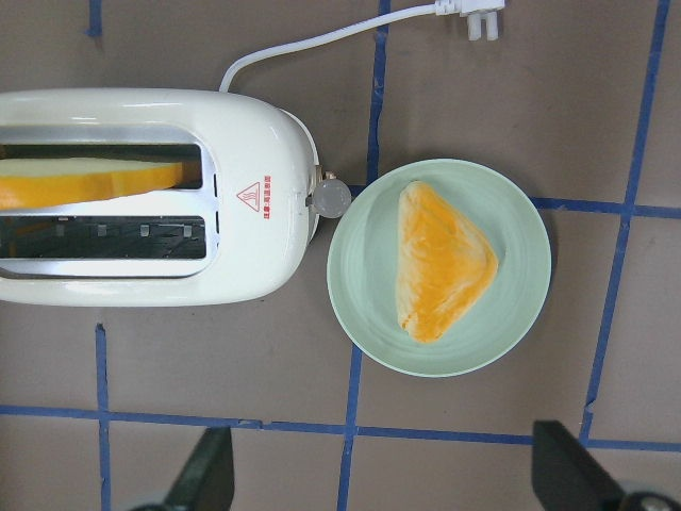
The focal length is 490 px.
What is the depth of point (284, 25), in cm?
41.4
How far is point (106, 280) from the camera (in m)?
0.298
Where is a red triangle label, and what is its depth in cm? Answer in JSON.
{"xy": [249, 196], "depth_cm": 28.6}
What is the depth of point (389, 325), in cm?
46.1
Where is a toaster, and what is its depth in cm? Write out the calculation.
Position in the image: (218, 238)
Edge pixels: (160, 89), (160, 305)
Apparent span = 305 − 89 = 216 px
Physical span ≈ 12.6 cm
Depth = focal length × physical span / apparent span = 490 × 12.6 / 216 = 28.6 cm
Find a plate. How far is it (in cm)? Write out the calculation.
Position in the image: (363, 254)
Edge pixels: (327, 268), (550, 268)
Apparent span = 550 − 327 = 223 px
Physical span ≈ 19.7 cm
Depth = focal length × physical span / apparent span = 490 × 19.7 / 223 = 43.3 cm
